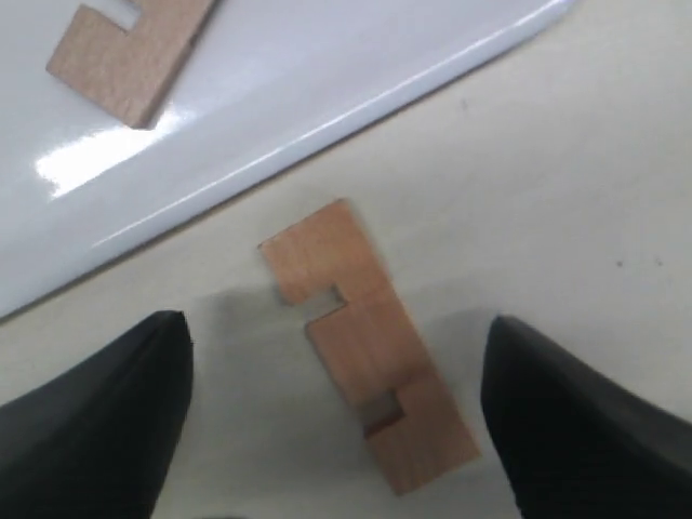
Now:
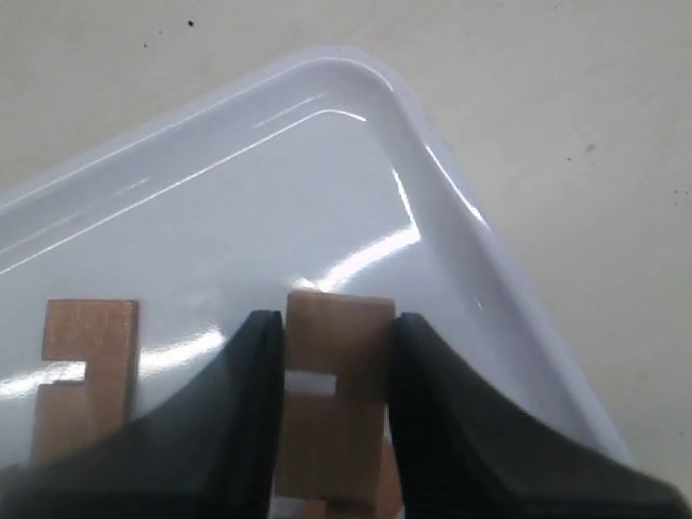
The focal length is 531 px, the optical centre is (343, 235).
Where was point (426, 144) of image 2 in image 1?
out of view
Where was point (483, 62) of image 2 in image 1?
out of view
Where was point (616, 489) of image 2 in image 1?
on the gripper
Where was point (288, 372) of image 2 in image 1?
moved
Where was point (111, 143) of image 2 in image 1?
out of view
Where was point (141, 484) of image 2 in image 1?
on the gripper
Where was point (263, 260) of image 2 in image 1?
out of view
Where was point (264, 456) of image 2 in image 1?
on the gripper
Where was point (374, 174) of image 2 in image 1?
out of view
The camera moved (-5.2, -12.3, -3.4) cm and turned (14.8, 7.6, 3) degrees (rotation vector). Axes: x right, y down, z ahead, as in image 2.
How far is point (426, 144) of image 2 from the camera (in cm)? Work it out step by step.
In image 1: out of view, so can't triangulate
Depth by eye ~ 18.7 cm
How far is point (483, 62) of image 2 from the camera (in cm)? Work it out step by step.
In image 1: out of view, so can't triangulate
Depth by eye ~ 19.5 cm
